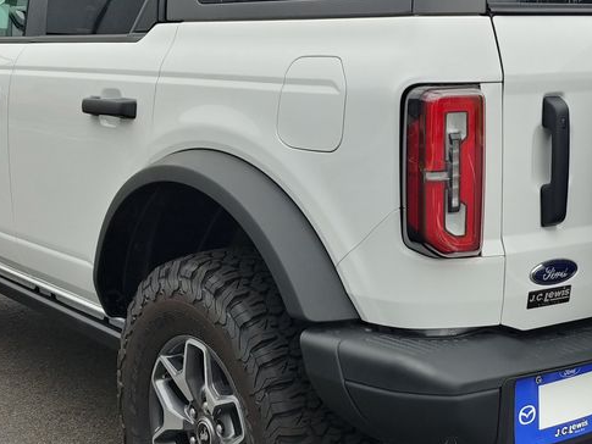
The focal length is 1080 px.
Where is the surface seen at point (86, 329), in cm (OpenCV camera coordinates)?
(-65, 34, 347)

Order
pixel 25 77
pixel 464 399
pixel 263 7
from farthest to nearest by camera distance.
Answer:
1. pixel 25 77
2. pixel 263 7
3. pixel 464 399

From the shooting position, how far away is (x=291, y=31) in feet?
8.34

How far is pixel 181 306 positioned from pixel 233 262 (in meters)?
0.17

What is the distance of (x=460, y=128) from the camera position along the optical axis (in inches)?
86.3

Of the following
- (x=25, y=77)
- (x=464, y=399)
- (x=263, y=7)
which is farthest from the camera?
(x=25, y=77)

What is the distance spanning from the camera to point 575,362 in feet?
7.50

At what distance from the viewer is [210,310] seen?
2604 millimetres

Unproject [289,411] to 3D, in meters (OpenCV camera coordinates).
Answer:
(-0.01, 0.43, 2.46)

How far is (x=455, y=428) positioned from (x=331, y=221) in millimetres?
520

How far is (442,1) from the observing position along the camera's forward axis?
7.36 ft

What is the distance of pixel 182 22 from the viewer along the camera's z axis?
9.68ft

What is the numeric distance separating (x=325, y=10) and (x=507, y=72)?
1.61 feet

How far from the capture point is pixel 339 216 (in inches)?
92.4

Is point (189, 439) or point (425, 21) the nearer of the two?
point (425, 21)

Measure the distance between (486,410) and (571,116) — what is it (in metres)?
0.66

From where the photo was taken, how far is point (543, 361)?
2264 mm

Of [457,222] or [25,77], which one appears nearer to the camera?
[457,222]

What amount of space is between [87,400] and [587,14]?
260cm

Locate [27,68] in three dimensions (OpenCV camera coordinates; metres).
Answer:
(-0.87, -0.50, 3.60)

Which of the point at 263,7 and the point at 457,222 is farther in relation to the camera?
the point at 263,7

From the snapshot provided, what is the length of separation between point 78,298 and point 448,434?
5.46ft

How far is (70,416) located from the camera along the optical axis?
4.06 metres
